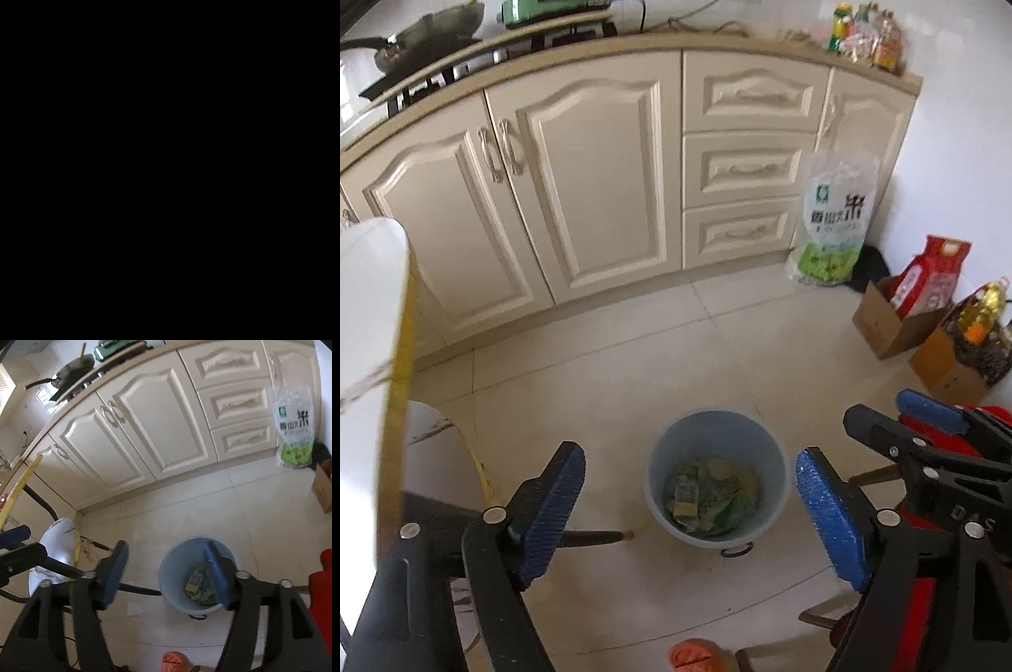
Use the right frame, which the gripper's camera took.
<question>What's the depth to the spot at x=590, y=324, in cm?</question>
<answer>105.2 cm</answer>
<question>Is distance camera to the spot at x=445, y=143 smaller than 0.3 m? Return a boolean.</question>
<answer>False</answer>
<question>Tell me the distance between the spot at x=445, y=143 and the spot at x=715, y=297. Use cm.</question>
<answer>90.7 cm</answer>
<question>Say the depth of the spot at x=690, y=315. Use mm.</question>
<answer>1064 mm</answer>
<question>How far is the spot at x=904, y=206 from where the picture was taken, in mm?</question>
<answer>892 mm</answer>
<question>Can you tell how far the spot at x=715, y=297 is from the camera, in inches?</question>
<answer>43.4 in</answer>
